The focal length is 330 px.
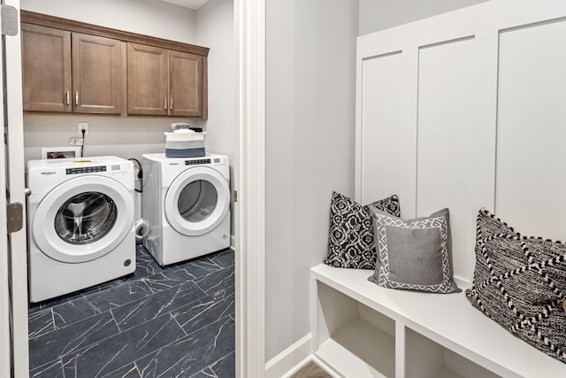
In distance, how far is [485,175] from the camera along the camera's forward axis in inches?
59.6

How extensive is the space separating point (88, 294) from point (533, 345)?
2.79 metres

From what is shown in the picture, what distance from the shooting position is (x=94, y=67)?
114 inches

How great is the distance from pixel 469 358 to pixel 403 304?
0.32 m

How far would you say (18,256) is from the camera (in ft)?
3.26

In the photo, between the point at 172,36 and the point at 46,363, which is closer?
the point at 46,363

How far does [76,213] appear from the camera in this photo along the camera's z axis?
2.64 metres

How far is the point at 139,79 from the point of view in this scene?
3156mm

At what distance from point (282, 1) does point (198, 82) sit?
7.27 feet

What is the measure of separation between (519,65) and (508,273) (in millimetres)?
870

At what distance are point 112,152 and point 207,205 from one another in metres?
1.10

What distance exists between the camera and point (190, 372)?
5.72ft

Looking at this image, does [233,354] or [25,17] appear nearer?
[233,354]

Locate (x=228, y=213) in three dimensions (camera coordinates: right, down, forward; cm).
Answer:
(-56, 25, 338)

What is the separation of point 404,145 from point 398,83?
344 mm

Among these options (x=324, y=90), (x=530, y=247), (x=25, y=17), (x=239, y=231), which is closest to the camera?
(x=530, y=247)

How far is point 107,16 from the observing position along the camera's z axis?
3141mm

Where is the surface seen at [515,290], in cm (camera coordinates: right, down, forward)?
(86, 38, 123)

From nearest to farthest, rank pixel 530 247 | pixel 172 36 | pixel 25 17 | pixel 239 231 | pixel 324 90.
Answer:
pixel 530 247 < pixel 239 231 < pixel 324 90 < pixel 25 17 < pixel 172 36

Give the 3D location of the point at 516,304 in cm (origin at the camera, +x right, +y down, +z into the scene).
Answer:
(87, 43, 122)

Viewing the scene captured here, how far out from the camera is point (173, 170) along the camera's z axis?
2912 mm

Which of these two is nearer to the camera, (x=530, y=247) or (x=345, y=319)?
(x=530, y=247)

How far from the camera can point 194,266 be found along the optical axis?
3076mm
